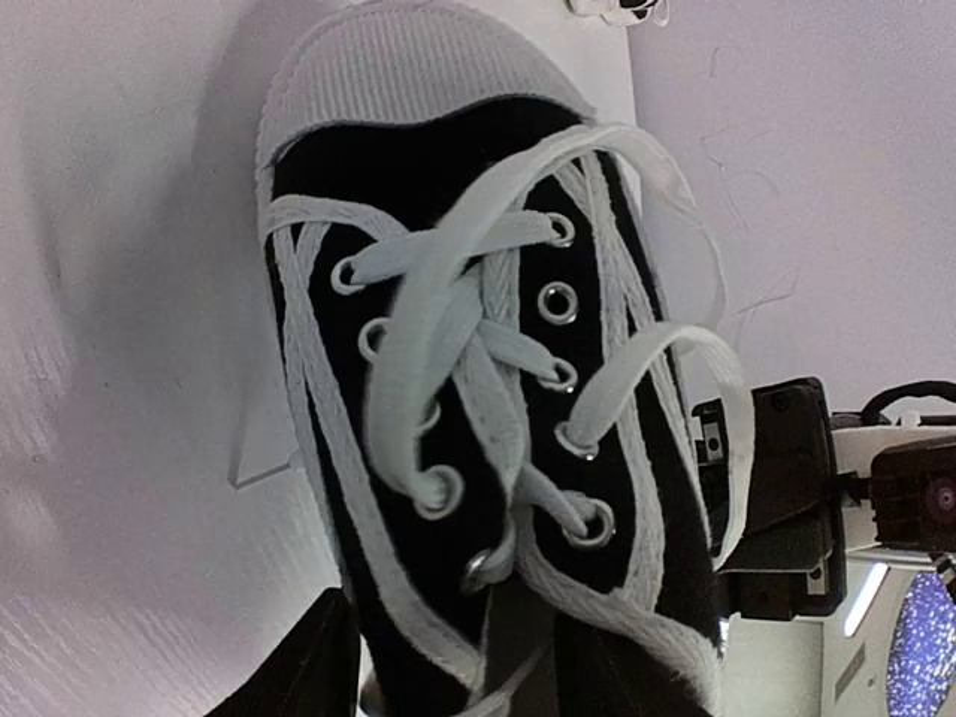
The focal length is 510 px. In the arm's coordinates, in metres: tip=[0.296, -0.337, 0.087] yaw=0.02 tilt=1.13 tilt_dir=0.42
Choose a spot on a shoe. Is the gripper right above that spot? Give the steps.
Shoe: pixel (463, 324)
Spot straight below the gripper: (221, 519)
Offset right in the picture ~ 0.000 m
Offset up in the picture ~ 0.057 m
Picture right, in the arm's axes = (cos(yaw), sin(yaw)) = (cos(0.02), sin(0.02)) = (1.000, 0.020)
Picture up, in the arm's axes = (-sin(yaw), cos(yaw)) = (-0.020, 1.000)
Move = offset right * picture right + offset up * picture up = 0.000 * (1.000, 0.020) + 0.057 * (-0.020, 1.000) = (-0.001, 0.057) m
Goal = tip + move = (0.296, -0.337) + (-0.001, 0.057) = (0.295, -0.280) m
Distance to move = sqrt((-0.001)**2 + 0.057**2) = 0.057 m
Lined up (within 0.02 m)? 0.057 >= 0.02, so no
